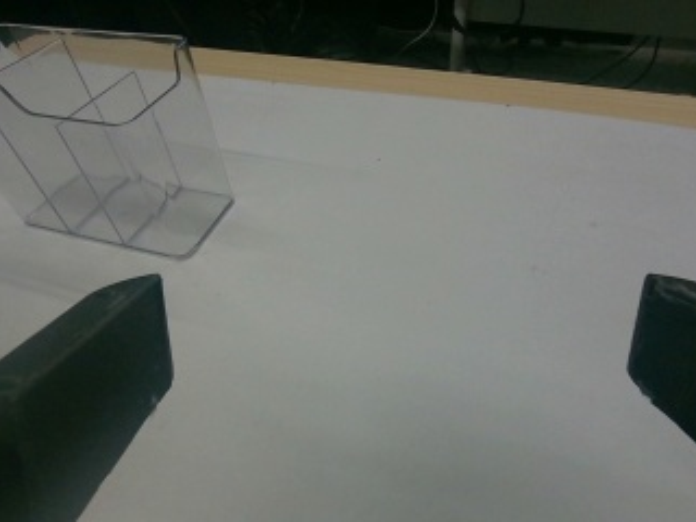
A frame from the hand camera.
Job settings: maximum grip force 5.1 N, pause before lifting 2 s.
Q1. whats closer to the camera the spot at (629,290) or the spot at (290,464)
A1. The spot at (290,464) is the nearer one.

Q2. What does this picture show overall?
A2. A clear plastic container with dividers stands on a white tabletop with a light wood-coloured edge, with two dark gripper fingers in the foreground.

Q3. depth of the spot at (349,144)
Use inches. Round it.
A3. Estimated at 13 inches.

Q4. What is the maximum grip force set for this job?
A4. 5.1 N

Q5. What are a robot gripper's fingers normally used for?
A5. They are used for grasping and holding objects.

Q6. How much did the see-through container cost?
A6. The photo can't tell its price.

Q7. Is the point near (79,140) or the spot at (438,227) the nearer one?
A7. That's the point near (79,140).

